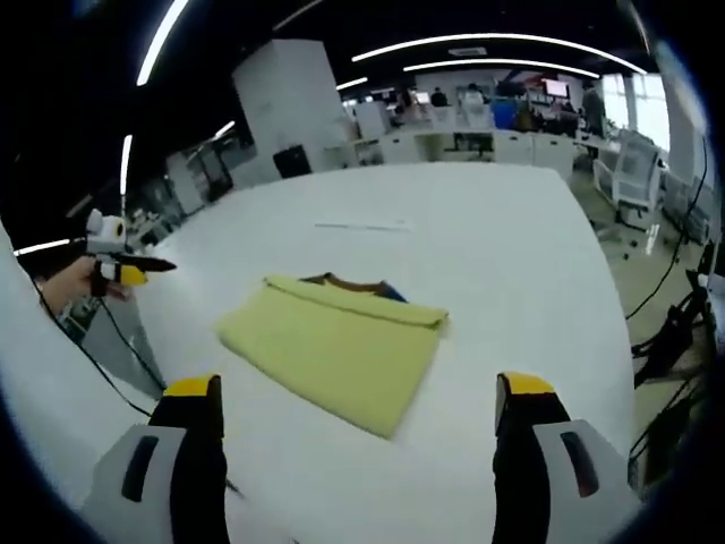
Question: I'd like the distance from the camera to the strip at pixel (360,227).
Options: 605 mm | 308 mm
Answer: 605 mm

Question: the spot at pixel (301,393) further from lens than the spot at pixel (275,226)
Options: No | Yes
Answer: No

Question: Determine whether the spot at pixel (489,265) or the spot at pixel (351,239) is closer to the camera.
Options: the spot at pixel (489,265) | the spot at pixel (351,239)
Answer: the spot at pixel (489,265)

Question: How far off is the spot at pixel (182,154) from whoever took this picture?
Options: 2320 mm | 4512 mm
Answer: 4512 mm

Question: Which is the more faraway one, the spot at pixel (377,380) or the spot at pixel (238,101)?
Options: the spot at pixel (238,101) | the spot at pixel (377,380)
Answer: the spot at pixel (238,101)

